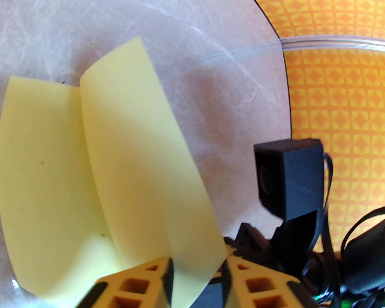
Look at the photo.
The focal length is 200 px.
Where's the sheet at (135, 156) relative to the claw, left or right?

left

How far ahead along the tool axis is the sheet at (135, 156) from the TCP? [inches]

0.6

